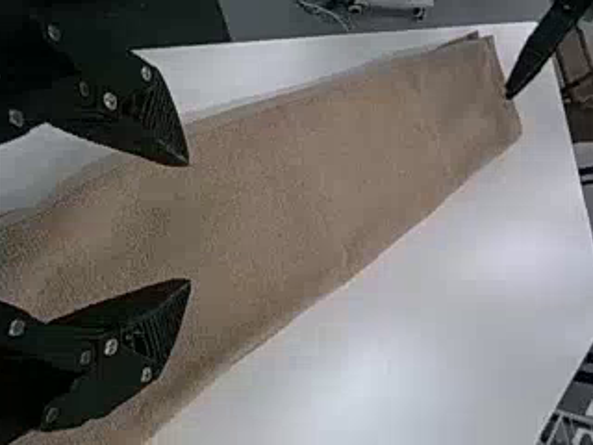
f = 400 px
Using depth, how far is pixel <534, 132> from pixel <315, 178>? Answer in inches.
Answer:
I'd say 18.9 inches.
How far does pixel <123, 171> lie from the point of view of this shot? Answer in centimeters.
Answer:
Looks like 26.8 centimeters.
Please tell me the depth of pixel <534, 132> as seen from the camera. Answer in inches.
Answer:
About 24.8 inches.
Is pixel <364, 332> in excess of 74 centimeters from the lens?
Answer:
No
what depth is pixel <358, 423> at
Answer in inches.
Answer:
About 14.5 inches from the camera.
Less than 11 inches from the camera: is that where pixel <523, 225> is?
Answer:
No
